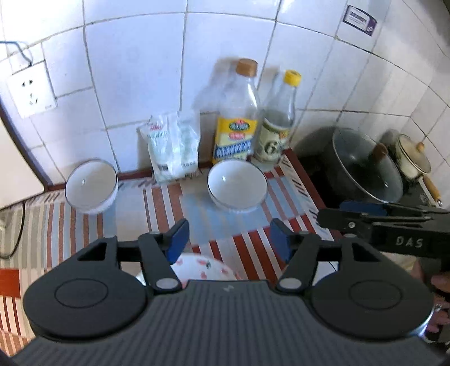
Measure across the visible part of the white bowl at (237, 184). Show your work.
Actual size ≈ 11.9 cm
Opposite edges: (207, 180), (267, 190)
Size in the image = √((267 − 207)² + (190 − 180)²) = 61 px
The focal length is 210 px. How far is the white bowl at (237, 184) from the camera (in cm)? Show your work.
Distance = focal length × actual size / size in the image = 210 × 11.9 / 61 = 41.0 cm
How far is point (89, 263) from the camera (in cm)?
6.1
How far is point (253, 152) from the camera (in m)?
0.509
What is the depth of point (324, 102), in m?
0.482
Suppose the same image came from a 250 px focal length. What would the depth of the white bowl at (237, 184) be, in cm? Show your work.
Distance = focal length × actual size / size in the image = 250 × 11.9 / 61 = 48.8 cm
